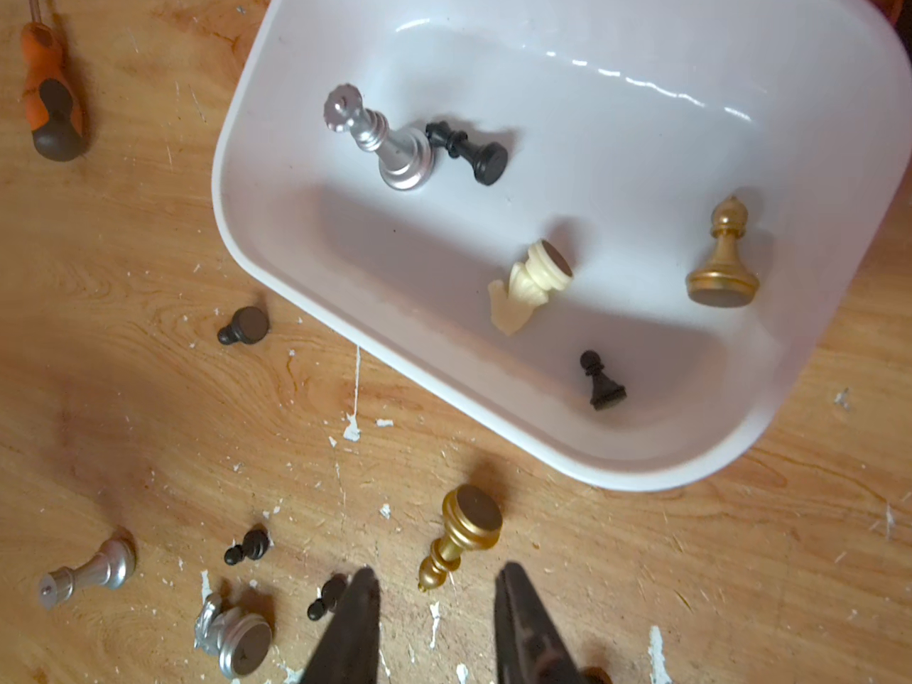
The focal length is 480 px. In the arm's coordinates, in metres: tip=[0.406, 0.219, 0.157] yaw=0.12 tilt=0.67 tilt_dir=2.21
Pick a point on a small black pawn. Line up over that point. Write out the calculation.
Small black pawn: at (608, 393)
Spot straight below the gripper: (554, 467)
Gap right in the picture ≈ 0.026 m
Gap up in the picture ≈ 0.033 m
Picture right, in the arm's axes = (cos(yaw), sin(yaw)) = (cos(0.12), sin(0.12)) = (0.993, 0.120)
Picture up, in the arm's axes = (-sin(yaw), cos(yaw)) = (-0.120, 0.993)
Move = gap right × picture right + gap up × picture up = 0.026 × (0.993, 0.120) + 0.033 × (-0.120, 0.993) = (0.022, 0.036) m
New position = tip + move = (0.406, 0.219) + (0.022, 0.036) = (0.428, 0.255) m
Length of the move = √(0.022² + 0.036²) = 0.042 m
Lined up already (within 0.02 m)? 0.042 ≥ 0.02, so no
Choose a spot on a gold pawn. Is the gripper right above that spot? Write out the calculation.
Gold pawn: at (471, 512)
Spot straight below the gripper: (554, 467)
Gap right in the picture ≈ -0.033 m
Gap up in the picture ≈ -0.017 m
Picture right, in the arm's axes = (cos(yaw), sin(yaw)) = (cos(0.12), sin(0.12)) = (0.993, 0.120)
Picture up, in the arm's axes = (-sin(yaw), cos(yaw)) = (-0.120, 0.993)
Move = gap right × picture right + gap up × picture up = -0.033 × (0.993, 0.120) + (-0.017) × (-0.120, 0.993) = (-0.031, -0.021) m
New position = tip + move = (0.406, 0.219) + (-0.031, -0.021) = (0.375, 0.198) m
Length of the move = √((-0.031)² + (-0.021)²) = 0.037 m
Lined up (within 0.02 m)? 0.037 ≥ 0.02, so no
